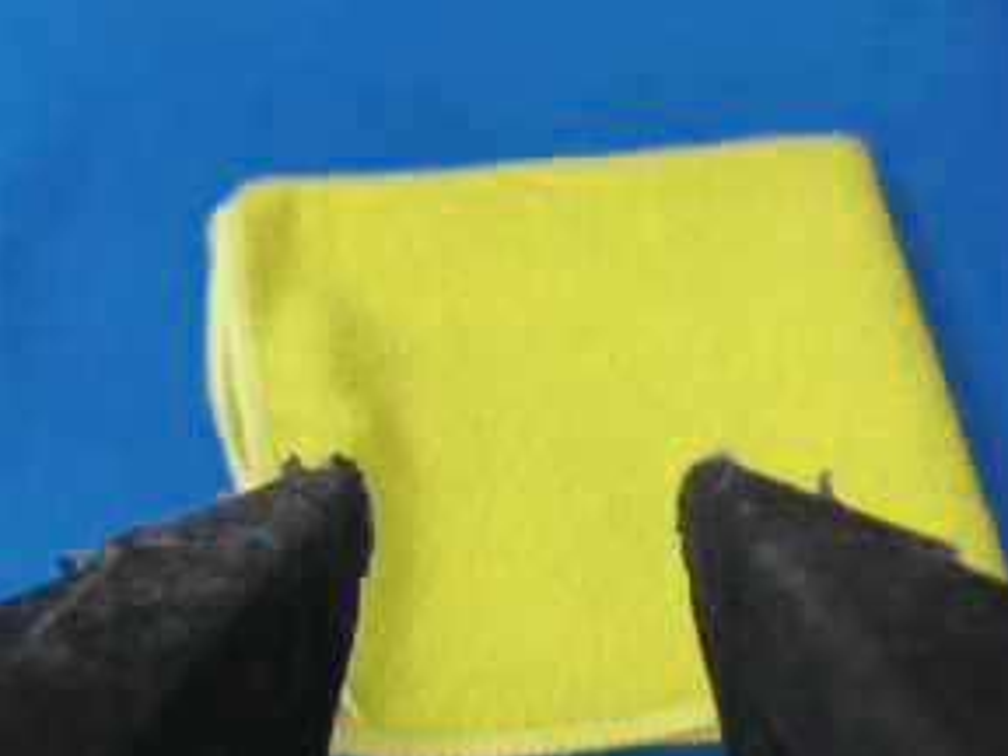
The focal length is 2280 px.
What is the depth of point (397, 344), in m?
0.46
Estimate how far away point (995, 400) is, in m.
0.48
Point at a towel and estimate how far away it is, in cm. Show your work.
Location: (533, 337)
Opposite edges: (240, 483), (958, 417)
Size in the image = √((958 - 240)² + (483 - 417)²) = 721 px
Physical size ≈ 14.5 cm
Depth = focal length × physical size / size in the image = 2280 × 14.5 / 721 = 45.9 cm
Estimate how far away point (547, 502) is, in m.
0.44
